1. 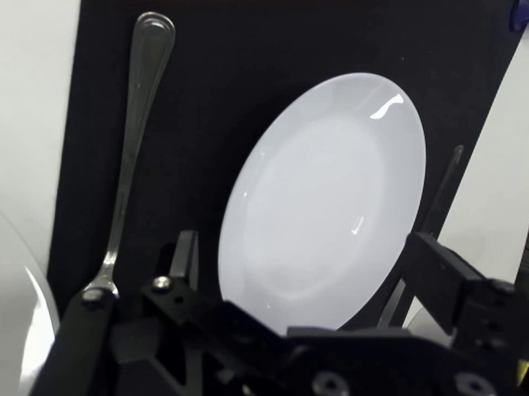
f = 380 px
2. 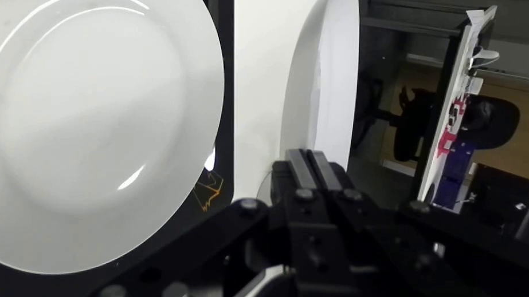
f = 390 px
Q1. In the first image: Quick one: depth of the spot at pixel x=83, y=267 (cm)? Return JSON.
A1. {"estimate_cm": 17.4}

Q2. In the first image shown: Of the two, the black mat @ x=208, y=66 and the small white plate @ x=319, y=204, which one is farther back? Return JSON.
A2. {"estimate": "small white plate"}

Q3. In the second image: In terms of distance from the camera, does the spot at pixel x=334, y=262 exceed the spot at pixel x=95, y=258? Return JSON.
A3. {"estimate": false}

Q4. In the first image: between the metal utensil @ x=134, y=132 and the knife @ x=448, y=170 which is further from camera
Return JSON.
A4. {"estimate": "knife"}

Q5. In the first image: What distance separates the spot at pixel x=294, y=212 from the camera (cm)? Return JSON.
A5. {"estimate_cm": 24.8}

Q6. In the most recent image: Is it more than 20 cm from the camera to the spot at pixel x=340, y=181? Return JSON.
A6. {"estimate": false}

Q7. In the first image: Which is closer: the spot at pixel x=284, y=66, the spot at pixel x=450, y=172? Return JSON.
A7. {"estimate": "spot at pixel x=284, y=66"}

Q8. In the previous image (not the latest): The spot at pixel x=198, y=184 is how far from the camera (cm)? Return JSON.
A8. {"estimate_cm": 19.9}

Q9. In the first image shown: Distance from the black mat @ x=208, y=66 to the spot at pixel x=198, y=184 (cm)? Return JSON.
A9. {"estimate_cm": 6.0}

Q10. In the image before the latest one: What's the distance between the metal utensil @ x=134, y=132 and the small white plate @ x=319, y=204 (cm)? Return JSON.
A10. {"estimate_cm": 13.9}

